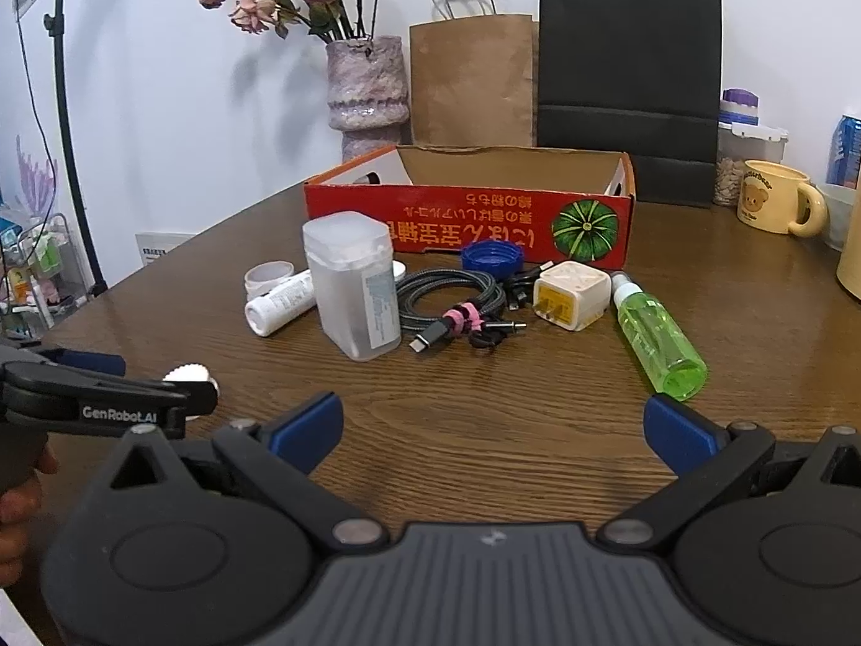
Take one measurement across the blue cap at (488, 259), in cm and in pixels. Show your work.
Physical size ≈ 5.2 cm
Edge pixels: (461, 259), (522, 259)
Size in the image = 522 − 461 = 61 px
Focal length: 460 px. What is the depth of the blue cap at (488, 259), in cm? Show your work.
Distance = focal length × physical size / size in the image = 460 × 5.2 / 61 = 39.2 cm
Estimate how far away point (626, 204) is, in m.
0.383
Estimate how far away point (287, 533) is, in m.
0.051
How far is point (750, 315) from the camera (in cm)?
34.2
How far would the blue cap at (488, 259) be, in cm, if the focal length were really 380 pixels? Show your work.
Distance = focal length × physical size / size in the image = 380 × 5.2 / 61 = 32.4 cm
